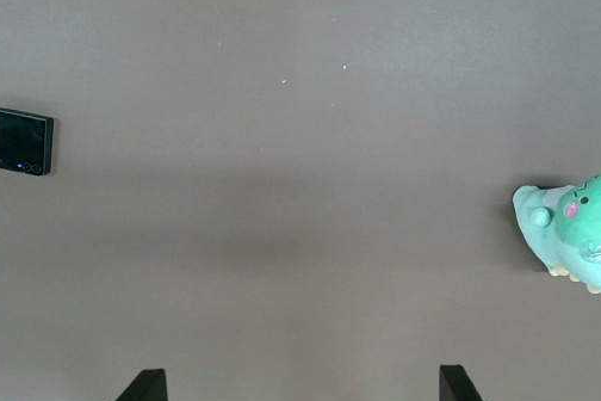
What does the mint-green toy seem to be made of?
It seems to be made of soft plush fabric.

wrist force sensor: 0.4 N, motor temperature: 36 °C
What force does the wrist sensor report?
The wrist sensor reports a force of 0.4 N.

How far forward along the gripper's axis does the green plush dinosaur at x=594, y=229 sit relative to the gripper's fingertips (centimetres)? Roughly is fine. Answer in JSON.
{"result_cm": 31}

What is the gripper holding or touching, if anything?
Nothing that can be seen

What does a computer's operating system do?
It manages the computer's hardware and lets other programs run on it.

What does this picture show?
A mostly bare grey-brown surface seen from above, with part of a black device at the left edge, a mint-green toy at the right edge and two dark gripper tips at the bottom.

